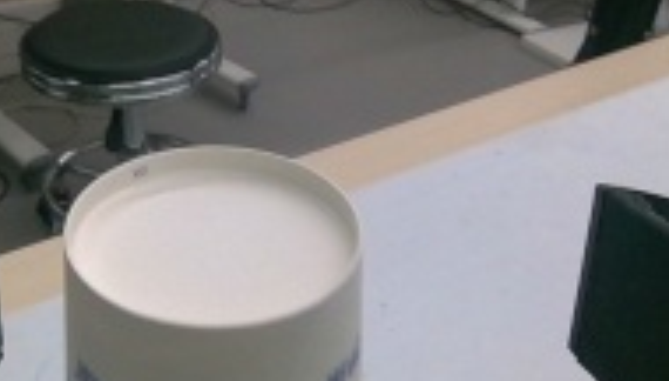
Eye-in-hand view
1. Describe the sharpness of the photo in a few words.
Slightly blurry, low resolution
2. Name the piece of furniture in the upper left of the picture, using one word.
Stool
3. how far away is the point at [12, 351] from the camera in this shot
I need it in inches. Format: JSON
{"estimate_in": 13.7}
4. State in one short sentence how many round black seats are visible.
There is one round black seat.
